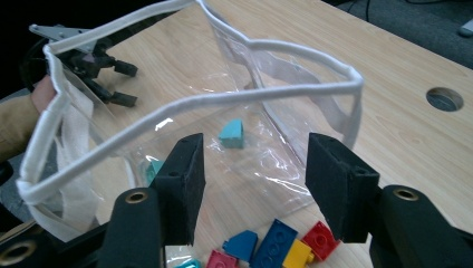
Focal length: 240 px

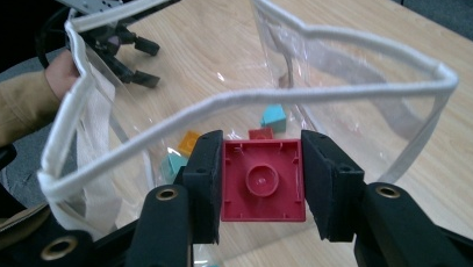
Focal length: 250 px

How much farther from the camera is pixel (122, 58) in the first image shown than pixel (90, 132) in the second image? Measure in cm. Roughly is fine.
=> 29
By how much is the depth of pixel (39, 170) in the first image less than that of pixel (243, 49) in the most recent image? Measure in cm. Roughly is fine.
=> 30
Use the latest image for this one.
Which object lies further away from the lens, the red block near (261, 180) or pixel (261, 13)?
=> pixel (261, 13)
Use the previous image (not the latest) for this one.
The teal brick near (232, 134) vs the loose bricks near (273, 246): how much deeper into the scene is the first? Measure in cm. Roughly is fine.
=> 6
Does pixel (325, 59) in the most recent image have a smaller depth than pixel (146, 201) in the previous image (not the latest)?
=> No
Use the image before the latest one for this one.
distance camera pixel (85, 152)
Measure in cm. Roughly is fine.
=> 25
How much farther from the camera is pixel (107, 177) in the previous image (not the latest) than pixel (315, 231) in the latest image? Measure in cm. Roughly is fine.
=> 8
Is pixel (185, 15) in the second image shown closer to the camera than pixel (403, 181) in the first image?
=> No
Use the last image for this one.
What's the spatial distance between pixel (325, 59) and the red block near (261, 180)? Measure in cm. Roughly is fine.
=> 16
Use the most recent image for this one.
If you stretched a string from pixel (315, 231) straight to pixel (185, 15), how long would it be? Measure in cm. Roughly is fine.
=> 47
